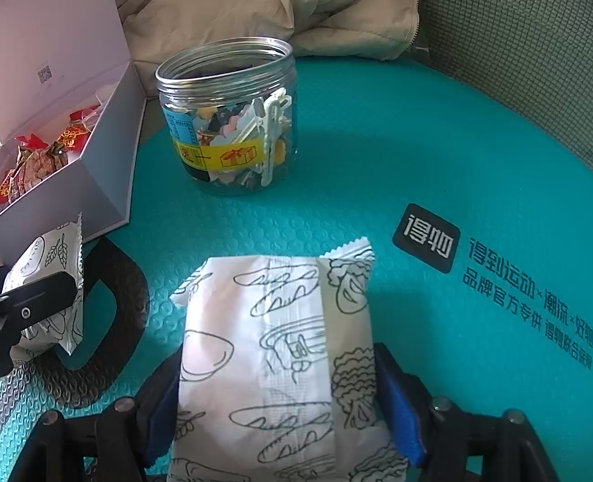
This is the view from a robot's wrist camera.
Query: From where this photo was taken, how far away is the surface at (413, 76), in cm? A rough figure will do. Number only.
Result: 28
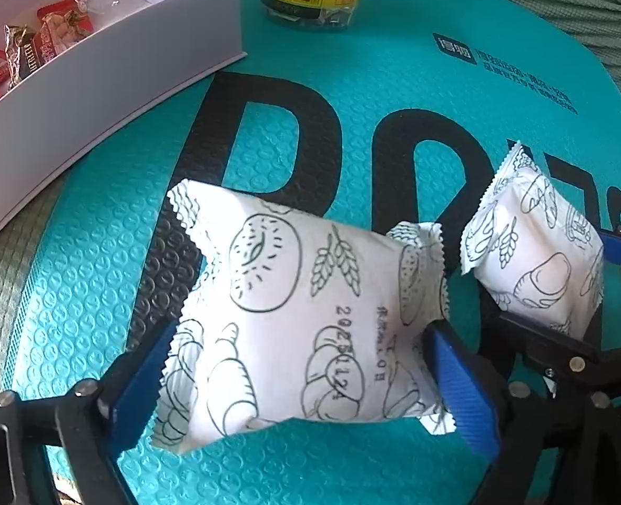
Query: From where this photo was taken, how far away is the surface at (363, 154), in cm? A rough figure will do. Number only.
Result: 16
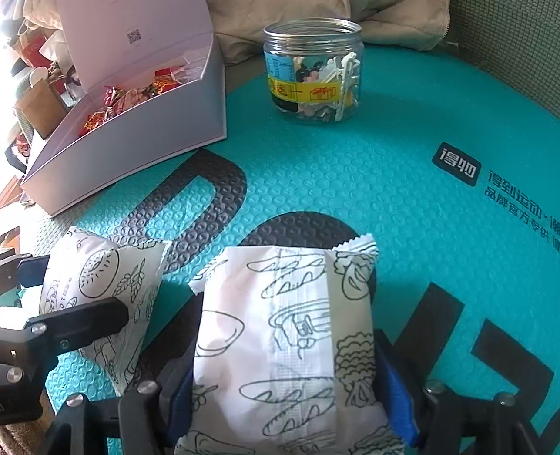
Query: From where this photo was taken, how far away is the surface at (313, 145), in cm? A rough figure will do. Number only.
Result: 20
